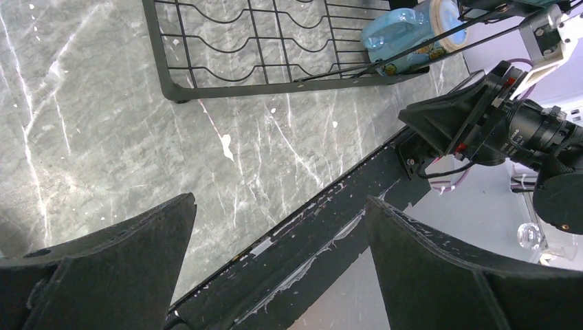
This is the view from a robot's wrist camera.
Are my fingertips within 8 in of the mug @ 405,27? no
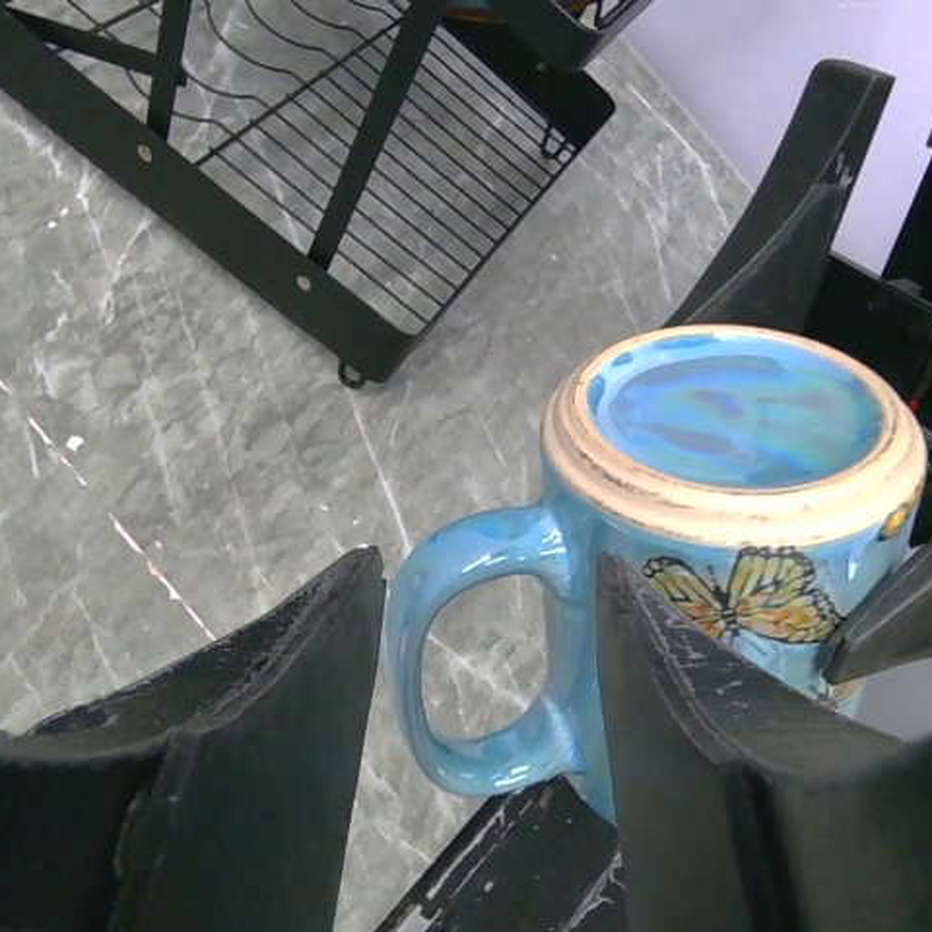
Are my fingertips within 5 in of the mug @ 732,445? yes
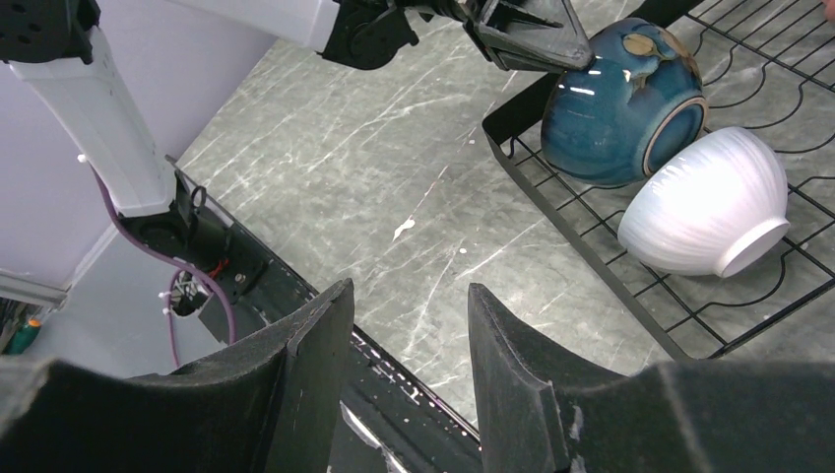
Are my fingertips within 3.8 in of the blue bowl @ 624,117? no
